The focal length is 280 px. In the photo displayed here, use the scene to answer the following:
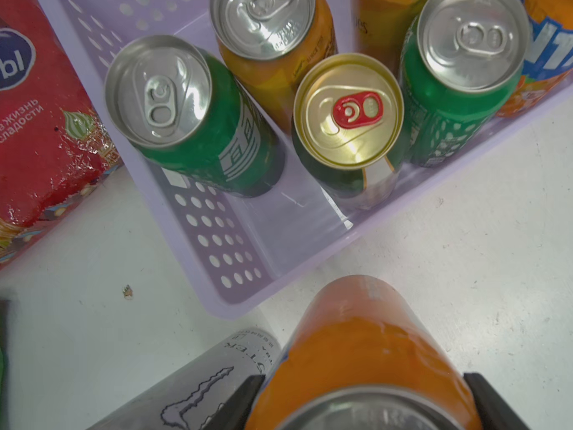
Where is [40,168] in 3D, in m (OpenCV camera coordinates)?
(-0.185, -0.033, 0.271)

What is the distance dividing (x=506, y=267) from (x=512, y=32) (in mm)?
173

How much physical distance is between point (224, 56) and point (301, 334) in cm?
14.6

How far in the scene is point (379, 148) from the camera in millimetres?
134

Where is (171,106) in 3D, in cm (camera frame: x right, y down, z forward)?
(-5.6, -5.2, 16.3)

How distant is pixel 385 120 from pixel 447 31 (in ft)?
0.18

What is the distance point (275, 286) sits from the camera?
180mm

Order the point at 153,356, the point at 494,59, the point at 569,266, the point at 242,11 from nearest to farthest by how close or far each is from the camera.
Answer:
the point at 494,59, the point at 242,11, the point at 569,266, the point at 153,356

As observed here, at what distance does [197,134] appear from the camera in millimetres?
160

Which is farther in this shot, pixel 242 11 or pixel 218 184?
pixel 218 184

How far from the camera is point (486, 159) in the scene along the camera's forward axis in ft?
0.72

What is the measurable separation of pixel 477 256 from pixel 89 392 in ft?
1.20

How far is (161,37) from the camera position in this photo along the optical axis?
0.16m

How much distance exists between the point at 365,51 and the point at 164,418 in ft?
0.76

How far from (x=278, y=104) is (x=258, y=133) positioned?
2.4cm

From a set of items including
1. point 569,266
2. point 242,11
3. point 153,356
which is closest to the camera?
point 242,11

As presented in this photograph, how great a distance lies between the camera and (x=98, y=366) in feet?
0.97

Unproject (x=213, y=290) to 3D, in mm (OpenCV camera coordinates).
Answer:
(-42, 44, 183)

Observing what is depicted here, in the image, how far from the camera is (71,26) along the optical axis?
8.63 inches

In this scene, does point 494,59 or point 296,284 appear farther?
point 296,284

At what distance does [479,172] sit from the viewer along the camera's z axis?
22.0cm

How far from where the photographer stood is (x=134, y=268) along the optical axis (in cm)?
29.4

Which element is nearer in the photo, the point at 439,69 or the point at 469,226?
the point at 439,69
